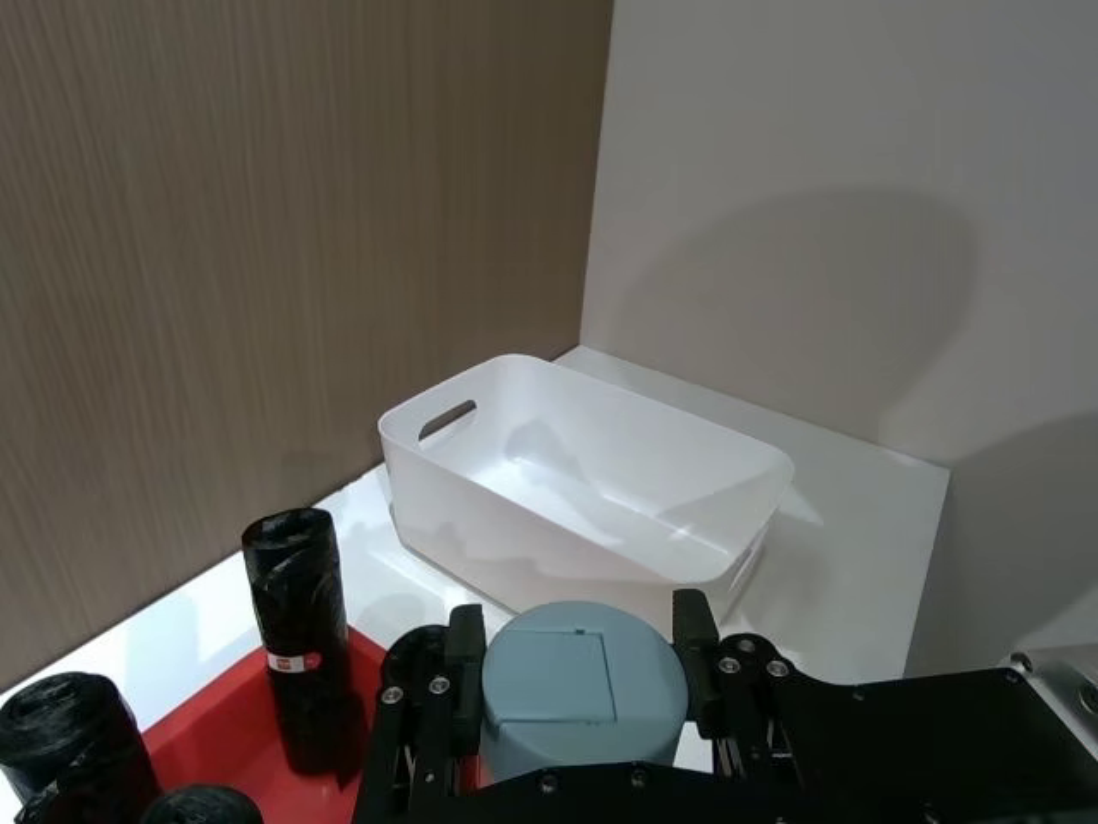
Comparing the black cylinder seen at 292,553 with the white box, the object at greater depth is the white box.
